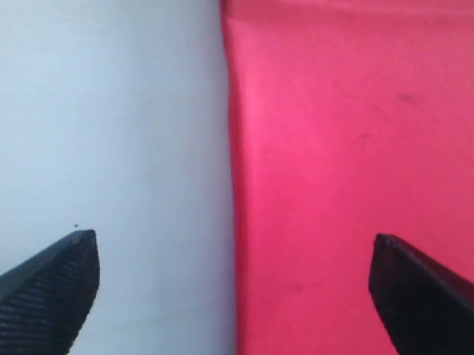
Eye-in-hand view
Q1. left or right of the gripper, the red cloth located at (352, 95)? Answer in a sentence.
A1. To reach the red cloth located at (352, 95), the hand has to go right.

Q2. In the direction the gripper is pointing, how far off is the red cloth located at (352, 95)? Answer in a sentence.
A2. Only counting the approach direction, the red cloth located at (352, 95) is forward of the fingertip plane by 7.7 cm.

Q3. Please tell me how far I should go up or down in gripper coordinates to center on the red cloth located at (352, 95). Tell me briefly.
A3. The gripper should go 3.9 cm up.

